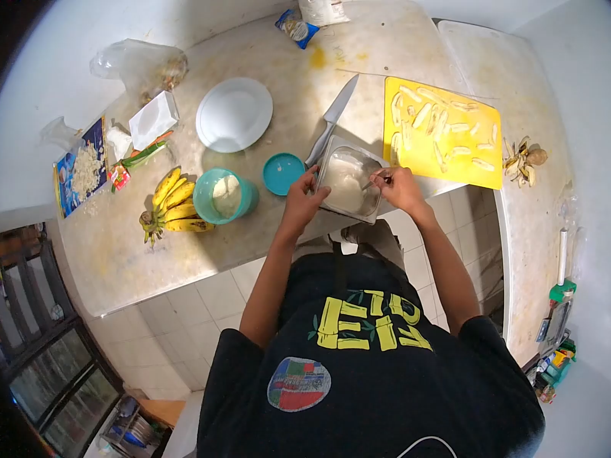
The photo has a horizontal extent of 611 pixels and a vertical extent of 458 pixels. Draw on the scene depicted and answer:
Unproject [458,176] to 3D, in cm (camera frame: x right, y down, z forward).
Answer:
(44.9, -15.9, 57.6)

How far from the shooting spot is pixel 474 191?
125.5cm

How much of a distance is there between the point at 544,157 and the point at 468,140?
0.407m

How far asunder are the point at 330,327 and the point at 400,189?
11.79 inches

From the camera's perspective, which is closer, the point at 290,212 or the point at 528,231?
the point at 290,212

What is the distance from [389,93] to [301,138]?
11.47 inches

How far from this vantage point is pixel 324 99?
581 millimetres

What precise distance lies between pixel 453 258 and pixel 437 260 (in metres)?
0.031

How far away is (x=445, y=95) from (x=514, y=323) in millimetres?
995

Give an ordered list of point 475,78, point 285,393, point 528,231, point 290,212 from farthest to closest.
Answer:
point 528,231
point 475,78
point 290,212
point 285,393

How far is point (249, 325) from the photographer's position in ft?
1.300

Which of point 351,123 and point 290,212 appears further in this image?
point 351,123

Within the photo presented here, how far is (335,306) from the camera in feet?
1.139

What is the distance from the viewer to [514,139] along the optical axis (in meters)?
0.563

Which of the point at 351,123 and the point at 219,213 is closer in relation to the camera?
the point at 219,213

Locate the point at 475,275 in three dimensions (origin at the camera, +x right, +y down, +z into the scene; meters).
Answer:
(1.183, 0.330, 1.303)

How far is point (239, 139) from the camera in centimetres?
57.2

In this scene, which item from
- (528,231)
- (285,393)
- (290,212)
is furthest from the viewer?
(528,231)

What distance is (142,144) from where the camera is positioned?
54.6cm

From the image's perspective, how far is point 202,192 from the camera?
469mm

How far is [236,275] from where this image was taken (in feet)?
4.527

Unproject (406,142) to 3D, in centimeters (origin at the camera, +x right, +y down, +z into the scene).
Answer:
(27.3, -24.4, 57.6)

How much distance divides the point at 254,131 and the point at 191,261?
407 mm
